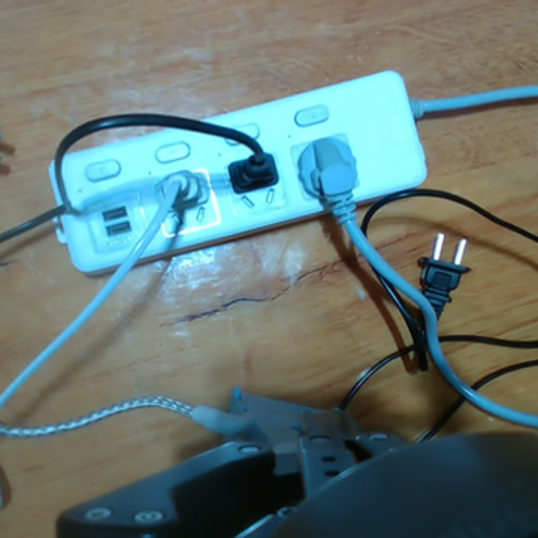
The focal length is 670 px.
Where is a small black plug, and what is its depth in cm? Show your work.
Pixel: (441, 277)
Edge pixels: (420, 259), (457, 282)
Size in the image = √((457 - 420)² + (282 - 259)²) = 44 px
Physical size ≈ 2.5 cm
Distance from the camera = focal length × physical size / size in the image = 670 × 2.5 / 44 = 38.1 cm
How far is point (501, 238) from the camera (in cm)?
42.4
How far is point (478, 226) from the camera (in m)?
0.424
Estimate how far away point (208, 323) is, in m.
0.421
